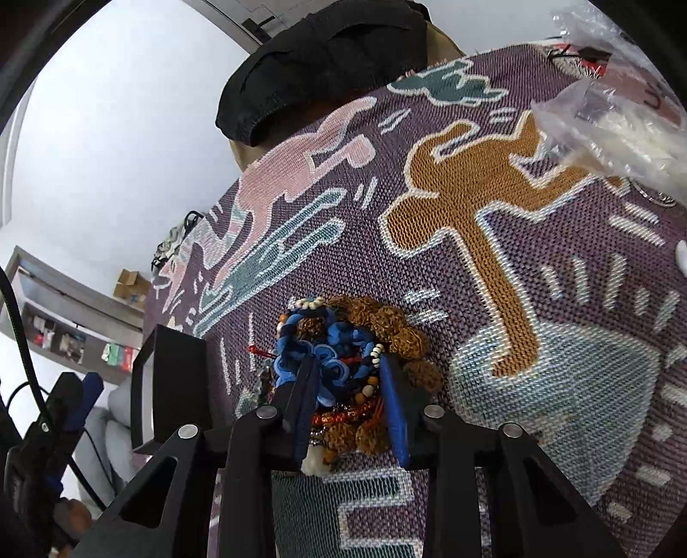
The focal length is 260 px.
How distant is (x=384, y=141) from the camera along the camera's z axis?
216 mm

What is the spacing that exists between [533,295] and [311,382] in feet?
0.362

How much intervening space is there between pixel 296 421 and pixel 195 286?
1.070ft

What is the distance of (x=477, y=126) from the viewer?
161 mm

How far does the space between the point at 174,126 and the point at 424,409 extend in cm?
175.3

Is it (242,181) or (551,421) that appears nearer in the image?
(551,421)

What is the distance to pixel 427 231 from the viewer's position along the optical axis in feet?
0.509

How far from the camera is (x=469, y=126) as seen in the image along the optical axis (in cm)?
16.6

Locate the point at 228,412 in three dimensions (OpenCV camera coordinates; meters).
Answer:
(-0.101, 0.100, 0.194)

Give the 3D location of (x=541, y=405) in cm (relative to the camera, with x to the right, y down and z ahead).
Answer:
(8.5, 4.8, 8.5)

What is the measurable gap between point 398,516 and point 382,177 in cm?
22.6

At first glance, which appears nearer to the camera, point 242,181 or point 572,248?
point 572,248

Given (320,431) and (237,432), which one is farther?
(320,431)

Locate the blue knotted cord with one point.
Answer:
(333, 370)

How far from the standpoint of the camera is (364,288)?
0.166 m

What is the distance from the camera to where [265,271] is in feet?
0.762

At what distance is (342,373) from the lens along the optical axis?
4.73 inches

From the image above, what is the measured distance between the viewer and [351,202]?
0.665ft
